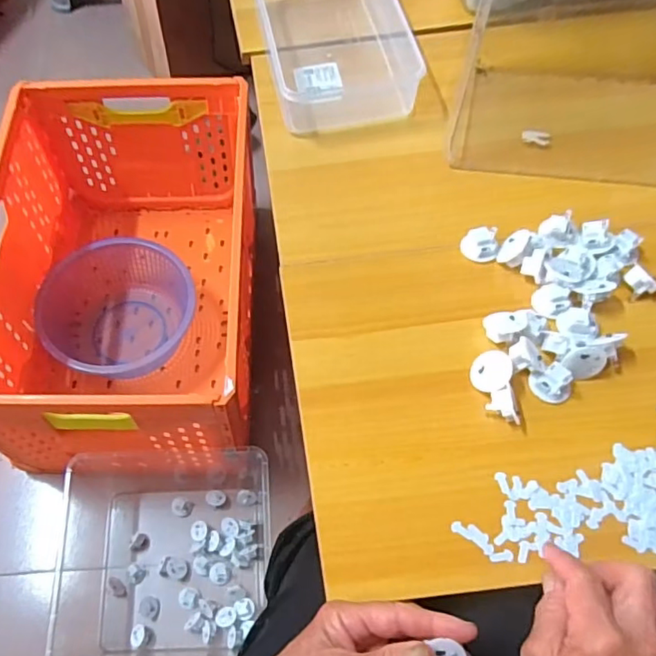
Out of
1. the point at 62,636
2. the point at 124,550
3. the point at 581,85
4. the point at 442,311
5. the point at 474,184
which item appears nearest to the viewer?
the point at 442,311

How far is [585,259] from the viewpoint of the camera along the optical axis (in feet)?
1.713

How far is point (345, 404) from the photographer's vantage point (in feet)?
1.487

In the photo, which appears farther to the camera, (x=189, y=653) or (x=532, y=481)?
(x=189, y=653)

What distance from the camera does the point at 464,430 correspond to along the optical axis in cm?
44.9

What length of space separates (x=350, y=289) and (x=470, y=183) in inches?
6.71

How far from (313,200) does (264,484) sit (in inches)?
16.50

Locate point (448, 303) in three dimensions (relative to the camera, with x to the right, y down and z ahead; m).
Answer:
(0.104, -0.017, 0.517)

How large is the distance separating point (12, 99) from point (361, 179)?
677 mm

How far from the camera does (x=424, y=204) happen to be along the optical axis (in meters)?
0.573

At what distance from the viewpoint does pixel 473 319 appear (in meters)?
0.508

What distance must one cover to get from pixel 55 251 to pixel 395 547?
3.159 ft

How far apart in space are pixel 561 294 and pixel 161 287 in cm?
78.7

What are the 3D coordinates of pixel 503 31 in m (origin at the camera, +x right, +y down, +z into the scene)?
(0.182, -0.311, 0.678)

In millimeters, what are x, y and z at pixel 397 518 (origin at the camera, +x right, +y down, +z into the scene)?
(51, 145, 408)

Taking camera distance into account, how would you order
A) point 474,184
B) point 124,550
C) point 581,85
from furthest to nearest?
point 124,550, point 581,85, point 474,184

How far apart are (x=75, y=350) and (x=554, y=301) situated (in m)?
0.839

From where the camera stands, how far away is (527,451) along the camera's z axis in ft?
1.448

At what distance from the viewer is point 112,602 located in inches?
30.94

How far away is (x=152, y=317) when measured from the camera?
1058 millimetres

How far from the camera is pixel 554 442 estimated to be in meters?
0.448

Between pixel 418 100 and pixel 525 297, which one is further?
pixel 418 100

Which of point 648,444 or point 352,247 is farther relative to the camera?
point 352,247
